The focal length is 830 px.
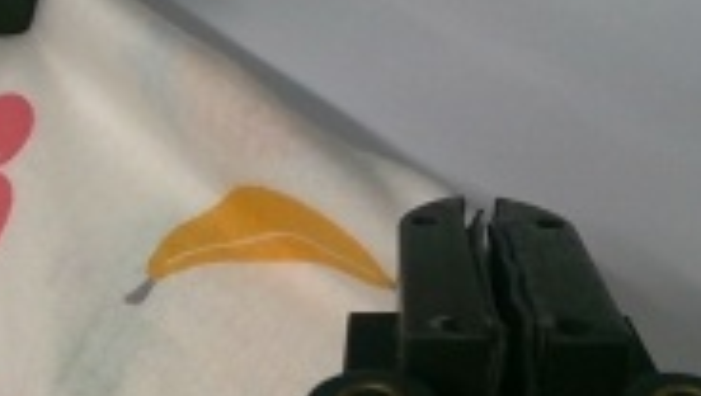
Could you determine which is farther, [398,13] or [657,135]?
[398,13]

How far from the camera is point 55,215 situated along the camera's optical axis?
0.158 m

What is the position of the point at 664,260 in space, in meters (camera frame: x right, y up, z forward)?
(0.052, -0.010, 0.134)

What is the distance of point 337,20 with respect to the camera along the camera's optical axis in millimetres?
184

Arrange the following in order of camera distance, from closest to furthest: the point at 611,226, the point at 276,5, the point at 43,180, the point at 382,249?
the point at 382,249
the point at 611,226
the point at 43,180
the point at 276,5

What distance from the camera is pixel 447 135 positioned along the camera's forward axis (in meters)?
0.160

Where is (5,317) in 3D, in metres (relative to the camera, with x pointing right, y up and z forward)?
(-0.060, -0.021, 0.149)

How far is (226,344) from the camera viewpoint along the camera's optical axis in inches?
4.80

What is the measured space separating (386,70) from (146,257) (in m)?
0.064

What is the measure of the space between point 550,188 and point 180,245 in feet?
0.214

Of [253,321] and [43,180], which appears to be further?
[43,180]

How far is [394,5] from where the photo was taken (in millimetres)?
182

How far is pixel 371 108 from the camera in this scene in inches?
6.65

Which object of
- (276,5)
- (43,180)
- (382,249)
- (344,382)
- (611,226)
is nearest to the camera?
(344,382)

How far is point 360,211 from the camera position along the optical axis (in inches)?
4.93

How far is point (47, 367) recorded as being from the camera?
136 mm

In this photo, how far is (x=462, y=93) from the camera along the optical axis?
0.164 m

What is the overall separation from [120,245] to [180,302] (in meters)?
0.021

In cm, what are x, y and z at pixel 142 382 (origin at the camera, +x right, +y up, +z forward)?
(-3.1, -2.8, 12.5)

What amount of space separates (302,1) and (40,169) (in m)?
0.068

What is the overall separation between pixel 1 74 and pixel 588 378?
14.9 centimetres

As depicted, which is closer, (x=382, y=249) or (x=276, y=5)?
(x=382, y=249)
